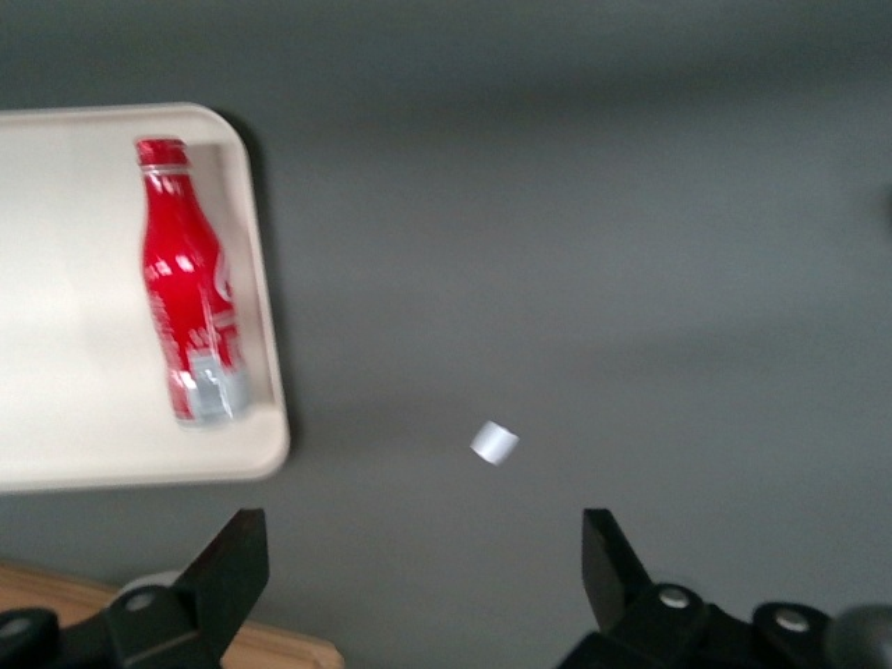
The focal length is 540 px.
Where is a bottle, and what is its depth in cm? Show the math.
Location: (188, 296)
Endpoints: (154, 138), (218, 421)
Apparent size = sqrt((218 - 154)^2 + (421 - 138)^2) = 290 px
Physical size: about 18.2 cm
Distance = focal length * physical size / apparent size = 540 * 18.2 / 290 = 33.9 cm
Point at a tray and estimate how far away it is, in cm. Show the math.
Location: (84, 420)
Endpoints: (129, 108), (145, 484)
Apparent size = sqrt((145 - 129)^2 + (484 - 108)^2) = 376 px
Physical size: about 28.1 cm
Distance = focal length * physical size / apparent size = 540 * 28.1 / 376 = 40.4 cm
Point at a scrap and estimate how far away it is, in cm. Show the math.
Location: (495, 443)
Endpoints: (482, 459), (504, 428)
Apparent size = sqrt((504 - 482)^2 + (459 - 428)^2) = 38 px
Physical size: about 3.0 cm
Distance = focal length * physical size / apparent size = 540 * 3.0 / 38 = 42.6 cm
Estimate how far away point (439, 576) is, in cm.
45.2
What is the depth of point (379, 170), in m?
0.368
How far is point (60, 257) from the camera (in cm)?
37.8
